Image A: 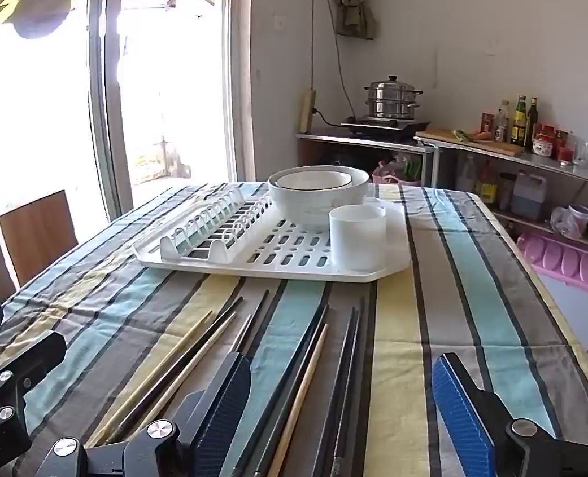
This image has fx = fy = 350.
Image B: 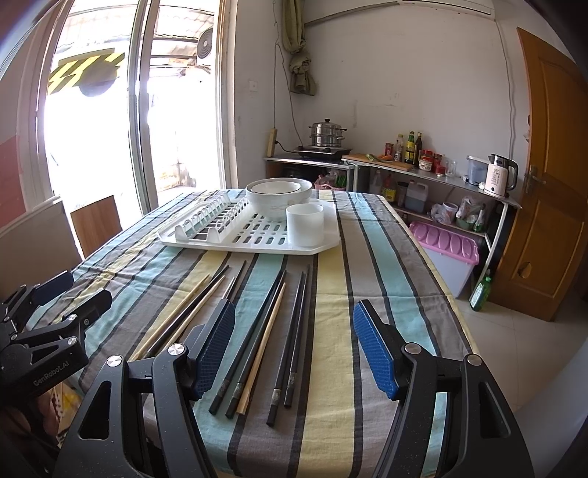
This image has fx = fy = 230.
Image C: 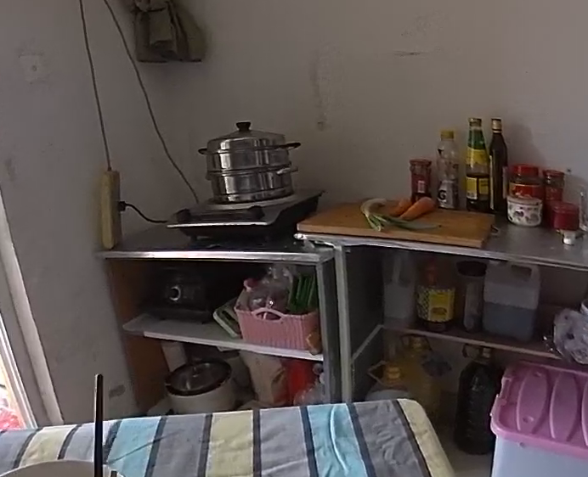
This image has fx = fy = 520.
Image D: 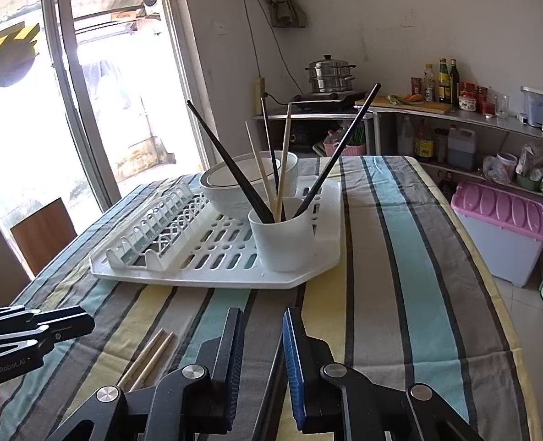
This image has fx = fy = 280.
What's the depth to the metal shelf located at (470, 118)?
Around 0.92m

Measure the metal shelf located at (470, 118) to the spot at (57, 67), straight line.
Around 1.82m

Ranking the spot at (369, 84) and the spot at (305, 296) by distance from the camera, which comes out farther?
The spot at (369, 84)

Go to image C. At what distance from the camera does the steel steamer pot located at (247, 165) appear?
Around 1.43m

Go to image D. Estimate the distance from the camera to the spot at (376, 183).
Around 0.50m

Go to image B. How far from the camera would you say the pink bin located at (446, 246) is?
Around 1.18m

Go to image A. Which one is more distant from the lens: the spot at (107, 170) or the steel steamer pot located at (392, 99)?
The steel steamer pot located at (392, 99)

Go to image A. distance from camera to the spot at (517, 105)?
Around 1.33m

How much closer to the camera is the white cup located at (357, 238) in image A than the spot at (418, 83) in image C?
1.10m

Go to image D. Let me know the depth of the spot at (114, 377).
Around 0.22m

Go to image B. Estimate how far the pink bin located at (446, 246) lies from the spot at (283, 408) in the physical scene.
Around 1.41m

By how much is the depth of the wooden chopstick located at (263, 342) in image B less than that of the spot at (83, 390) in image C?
1.23m

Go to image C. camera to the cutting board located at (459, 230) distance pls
Around 1.16m

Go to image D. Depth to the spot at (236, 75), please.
Around 1.46m

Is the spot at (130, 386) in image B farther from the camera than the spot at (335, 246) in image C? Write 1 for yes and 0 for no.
0

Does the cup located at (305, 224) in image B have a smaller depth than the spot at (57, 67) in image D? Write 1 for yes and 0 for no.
1

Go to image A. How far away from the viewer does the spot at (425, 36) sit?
Around 1.58m

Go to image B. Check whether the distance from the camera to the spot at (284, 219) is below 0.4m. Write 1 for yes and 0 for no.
0

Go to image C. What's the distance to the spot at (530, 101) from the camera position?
Around 1.34m

